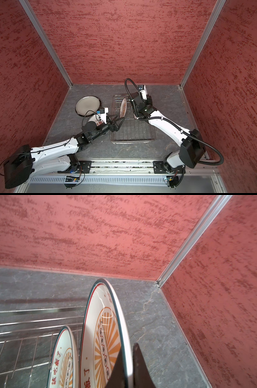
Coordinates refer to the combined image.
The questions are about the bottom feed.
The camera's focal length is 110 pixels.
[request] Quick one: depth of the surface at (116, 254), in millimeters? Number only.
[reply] 477
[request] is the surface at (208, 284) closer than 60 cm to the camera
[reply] yes
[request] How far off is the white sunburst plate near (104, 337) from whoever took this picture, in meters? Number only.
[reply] 0.158
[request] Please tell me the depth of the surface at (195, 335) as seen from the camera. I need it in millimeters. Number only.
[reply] 495
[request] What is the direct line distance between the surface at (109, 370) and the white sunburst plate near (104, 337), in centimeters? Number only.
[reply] 3.8
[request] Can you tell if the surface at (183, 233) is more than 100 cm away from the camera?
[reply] no
